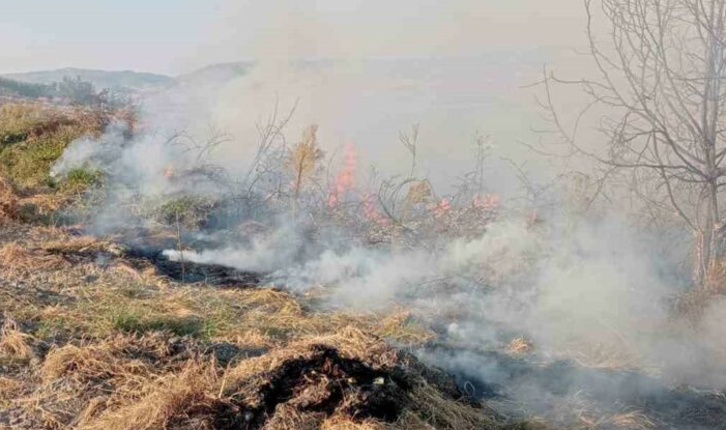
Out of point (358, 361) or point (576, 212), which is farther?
point (576, 212)

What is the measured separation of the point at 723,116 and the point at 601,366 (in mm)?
2783

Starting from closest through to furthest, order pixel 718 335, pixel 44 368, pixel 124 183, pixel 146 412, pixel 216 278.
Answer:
pixel 146 412 < pixel 44 368 < pixel 718 335 < pixel 216 278 < pixel 124 183

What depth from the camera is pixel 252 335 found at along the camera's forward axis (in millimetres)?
5501

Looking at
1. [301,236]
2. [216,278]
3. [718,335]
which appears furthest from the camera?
[301,236]

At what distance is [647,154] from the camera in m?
9.56

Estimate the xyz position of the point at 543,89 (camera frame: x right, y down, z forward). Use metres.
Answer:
(5.24, -3.69, 19.44)

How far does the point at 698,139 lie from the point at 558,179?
3222mm

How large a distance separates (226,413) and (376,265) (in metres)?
4.84

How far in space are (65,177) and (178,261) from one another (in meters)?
5.15

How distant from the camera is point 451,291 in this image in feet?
25.5

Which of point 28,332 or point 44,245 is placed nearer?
point 28,332

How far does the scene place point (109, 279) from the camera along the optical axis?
22.7 ft

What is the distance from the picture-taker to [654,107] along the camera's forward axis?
6581 millimetres

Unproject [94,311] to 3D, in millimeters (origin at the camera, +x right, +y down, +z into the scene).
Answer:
(-2414, 867, 5670)

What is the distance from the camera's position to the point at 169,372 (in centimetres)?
451

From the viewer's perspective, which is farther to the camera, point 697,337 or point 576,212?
point 576,212

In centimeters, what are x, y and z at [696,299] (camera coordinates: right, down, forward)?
(318, 81, 652)

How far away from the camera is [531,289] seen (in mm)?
7726

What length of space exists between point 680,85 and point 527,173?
5.66 metres

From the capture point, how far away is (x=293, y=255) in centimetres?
919

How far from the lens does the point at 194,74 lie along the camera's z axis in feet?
66.2

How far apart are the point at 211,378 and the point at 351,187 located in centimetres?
755
